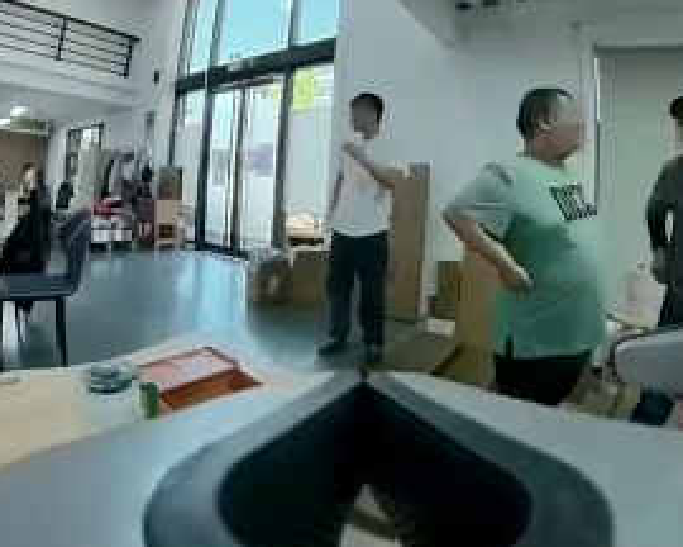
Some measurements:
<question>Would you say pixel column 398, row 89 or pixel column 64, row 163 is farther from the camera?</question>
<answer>pixel column 64, row 163</answer>
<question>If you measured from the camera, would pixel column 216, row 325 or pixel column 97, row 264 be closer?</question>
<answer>pixel column 216, row 325</answer>
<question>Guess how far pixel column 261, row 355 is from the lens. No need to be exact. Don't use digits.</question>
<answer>two hundred thirty centimetres</answer>
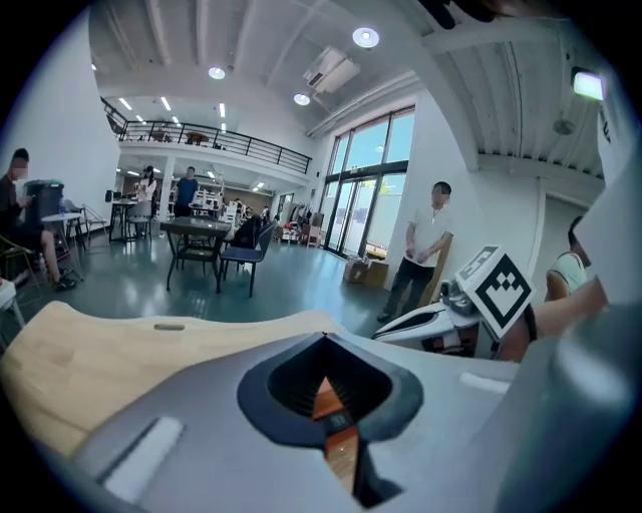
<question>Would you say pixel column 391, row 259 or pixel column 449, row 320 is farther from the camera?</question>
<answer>pixel column 391, row 259</answer>
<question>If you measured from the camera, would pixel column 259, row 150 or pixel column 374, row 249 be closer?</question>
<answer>pixel column 374, row 249</answer>
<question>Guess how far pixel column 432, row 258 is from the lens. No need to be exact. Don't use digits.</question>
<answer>one hundred thirty centimetres</answer>
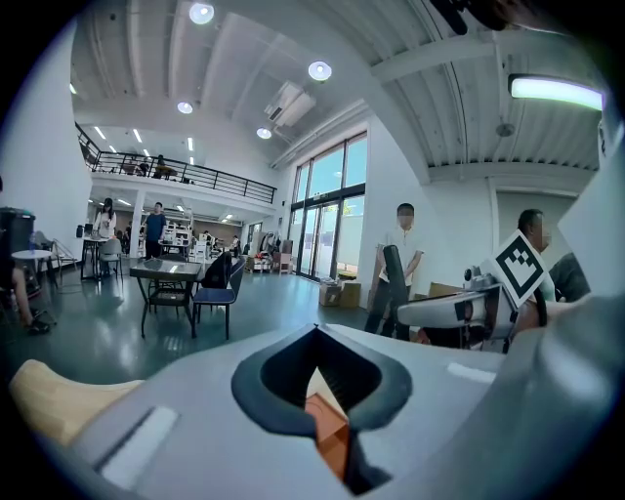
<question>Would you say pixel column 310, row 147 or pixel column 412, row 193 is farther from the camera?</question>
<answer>pixel column 310, row 147</answer>
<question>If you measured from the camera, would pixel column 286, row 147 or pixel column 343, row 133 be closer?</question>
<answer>pixel column 343, row 133</answer>
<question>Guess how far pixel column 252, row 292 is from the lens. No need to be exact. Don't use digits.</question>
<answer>two hundred sixty-nine centimetres</answer>
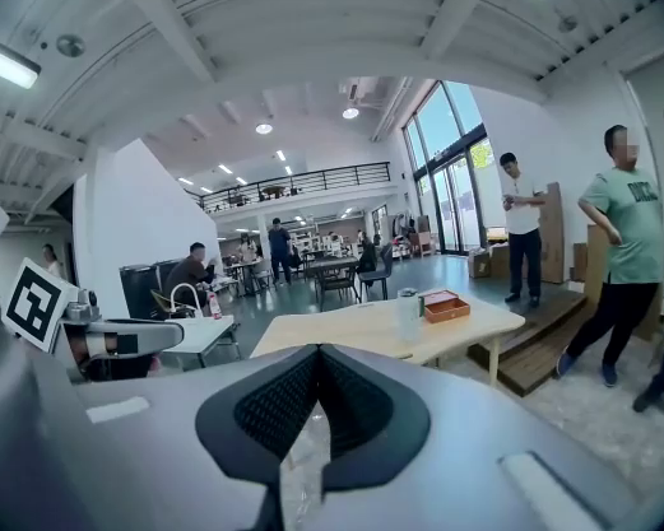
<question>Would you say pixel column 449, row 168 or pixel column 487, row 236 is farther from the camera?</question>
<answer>pixel column 449, row 168</answer>
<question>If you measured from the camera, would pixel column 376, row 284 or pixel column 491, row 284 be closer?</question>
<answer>pixel column 491, row 284</answer>
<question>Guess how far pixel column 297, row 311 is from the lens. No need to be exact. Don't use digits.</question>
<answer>two hundred seventy centimetres</answer>
